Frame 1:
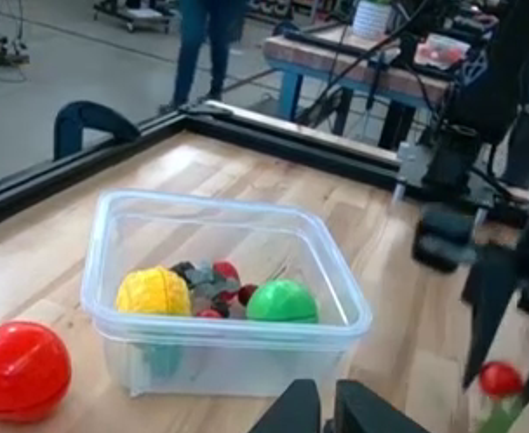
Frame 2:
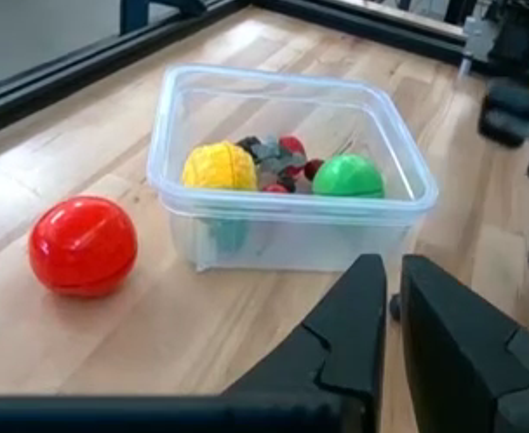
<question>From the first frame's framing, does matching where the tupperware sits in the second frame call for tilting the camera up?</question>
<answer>no</answer>
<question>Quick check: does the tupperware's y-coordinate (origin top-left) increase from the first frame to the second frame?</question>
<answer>no</answer>
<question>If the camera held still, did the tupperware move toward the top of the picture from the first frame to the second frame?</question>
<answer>yes</answer>
